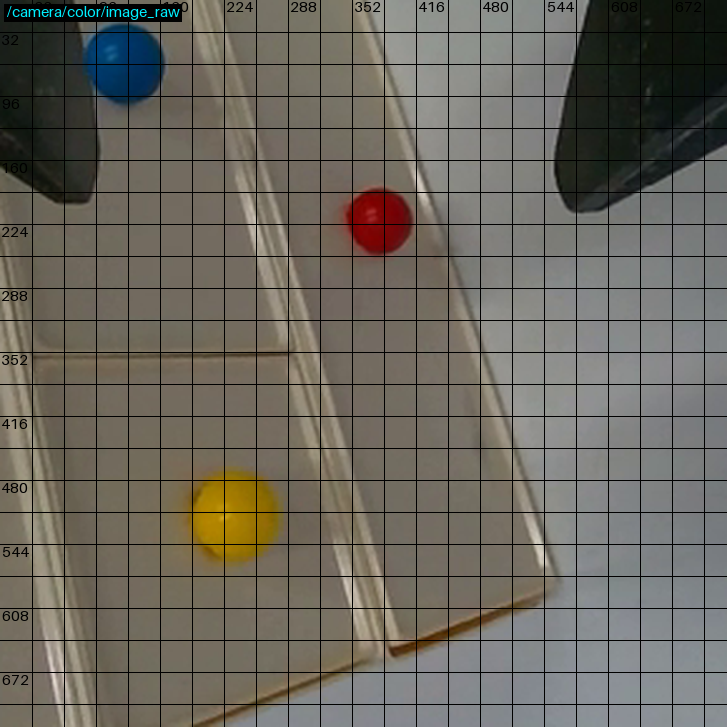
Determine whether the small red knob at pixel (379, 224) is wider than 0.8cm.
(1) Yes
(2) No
(1)
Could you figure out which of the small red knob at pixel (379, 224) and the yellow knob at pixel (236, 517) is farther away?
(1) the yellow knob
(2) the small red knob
(2)
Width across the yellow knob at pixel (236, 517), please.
1.9cm
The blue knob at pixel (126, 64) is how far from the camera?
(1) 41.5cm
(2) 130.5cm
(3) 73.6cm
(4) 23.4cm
(4)
